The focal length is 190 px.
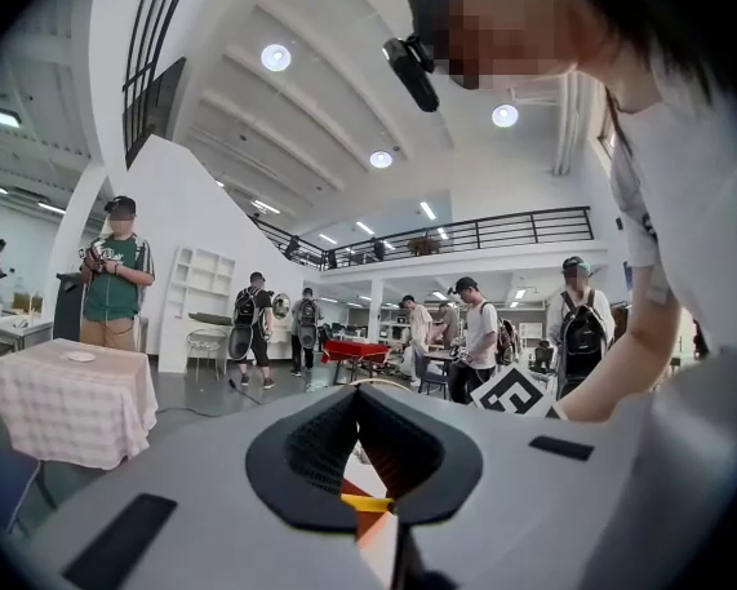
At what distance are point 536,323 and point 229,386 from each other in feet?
26.66

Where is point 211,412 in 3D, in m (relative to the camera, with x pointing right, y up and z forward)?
(-1.600, -1.224, 1.465)

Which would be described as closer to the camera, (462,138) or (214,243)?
(214,243)

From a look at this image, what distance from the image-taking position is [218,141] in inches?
145.66

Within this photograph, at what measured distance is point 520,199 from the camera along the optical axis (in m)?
3.75

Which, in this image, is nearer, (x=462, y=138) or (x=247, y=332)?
(x=247, y=332)

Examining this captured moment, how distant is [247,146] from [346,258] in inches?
186.73

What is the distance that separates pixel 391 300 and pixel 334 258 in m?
2.38

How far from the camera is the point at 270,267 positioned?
384.0 centimetres

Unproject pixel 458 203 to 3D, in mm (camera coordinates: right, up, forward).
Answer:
(2347, 2351, 4542)

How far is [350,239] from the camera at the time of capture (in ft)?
25.28

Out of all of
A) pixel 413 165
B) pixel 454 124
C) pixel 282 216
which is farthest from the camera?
pixel 282 216

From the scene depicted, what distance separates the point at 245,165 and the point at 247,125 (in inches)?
59.57

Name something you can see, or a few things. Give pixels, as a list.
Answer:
- knife [367, 501]

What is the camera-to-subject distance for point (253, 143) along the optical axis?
165.55 inches

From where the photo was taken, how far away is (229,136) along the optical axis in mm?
3685

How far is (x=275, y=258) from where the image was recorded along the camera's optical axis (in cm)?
393.7

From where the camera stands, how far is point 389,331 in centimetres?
530.2
